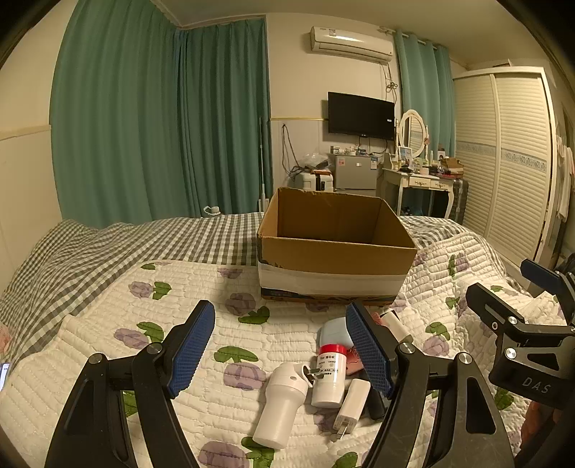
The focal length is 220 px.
**what is distance between the checked blanket seen at <143, 244> and pixel <220, 358>
Report lengths in centimetres.**
roughly 34.3 cm

**Answer this for the image: pixel <372, 273> closer to the camera than pixel <341, 87>?**
Yes.

**So which is further, pixel <220, 159> or the red-capped white bottle?**
I think pixel <220, 159>.

